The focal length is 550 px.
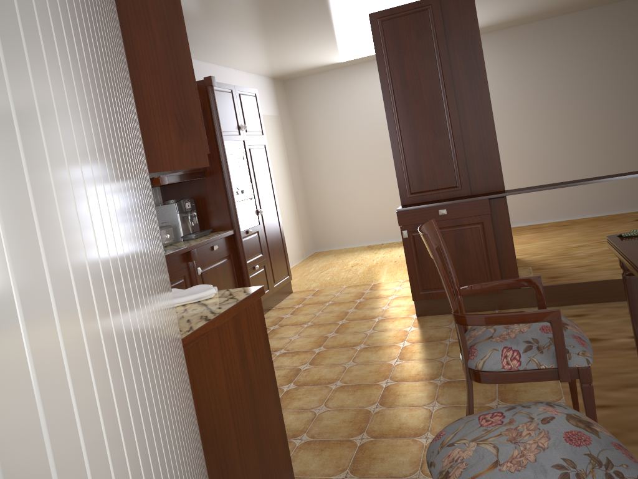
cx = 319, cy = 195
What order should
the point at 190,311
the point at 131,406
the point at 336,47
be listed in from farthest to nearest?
1. the point at 336,47
2. the point at 190,311
3. the point at 131,406

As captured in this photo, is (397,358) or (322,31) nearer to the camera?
(397,358)

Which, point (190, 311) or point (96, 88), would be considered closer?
point (96, 88)

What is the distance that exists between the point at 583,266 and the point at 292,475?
3466mm

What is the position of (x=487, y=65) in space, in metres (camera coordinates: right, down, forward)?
(2.11, -1.63, 6.91)

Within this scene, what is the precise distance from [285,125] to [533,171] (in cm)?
326

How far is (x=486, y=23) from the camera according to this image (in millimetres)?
6262

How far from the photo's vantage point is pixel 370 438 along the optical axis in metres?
2.37

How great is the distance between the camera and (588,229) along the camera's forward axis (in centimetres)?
601

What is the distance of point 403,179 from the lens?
157 inches

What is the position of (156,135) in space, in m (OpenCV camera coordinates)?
(-0.45, -0.16, 1.52)

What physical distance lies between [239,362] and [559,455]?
3.22 feet

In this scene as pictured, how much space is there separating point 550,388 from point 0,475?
275 centimetres

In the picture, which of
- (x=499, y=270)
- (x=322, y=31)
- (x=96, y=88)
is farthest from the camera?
(x=322, y=31)

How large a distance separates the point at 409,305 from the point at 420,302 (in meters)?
0.34

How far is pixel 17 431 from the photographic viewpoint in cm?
19

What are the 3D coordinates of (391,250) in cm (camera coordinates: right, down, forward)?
(91, 69, 688)

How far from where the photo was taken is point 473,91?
381cm

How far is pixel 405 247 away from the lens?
12.7ft

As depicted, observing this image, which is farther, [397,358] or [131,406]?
[397,358]

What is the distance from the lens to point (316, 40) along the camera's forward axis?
18.4ft

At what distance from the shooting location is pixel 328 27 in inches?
202

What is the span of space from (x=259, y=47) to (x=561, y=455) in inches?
194
